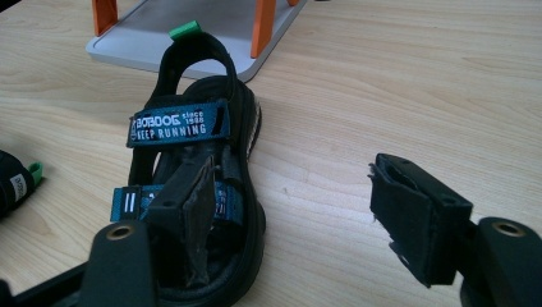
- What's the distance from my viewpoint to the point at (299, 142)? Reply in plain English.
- It's 9.1 in away.
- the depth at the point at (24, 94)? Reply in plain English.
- About 13.1 in.
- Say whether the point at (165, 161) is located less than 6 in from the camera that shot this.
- no
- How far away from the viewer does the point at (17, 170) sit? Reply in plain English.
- That's 8.9 in.
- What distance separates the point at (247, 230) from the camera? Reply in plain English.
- It's about 6.4 in away.
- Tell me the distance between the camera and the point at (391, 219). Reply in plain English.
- The depth is 3.5 in.
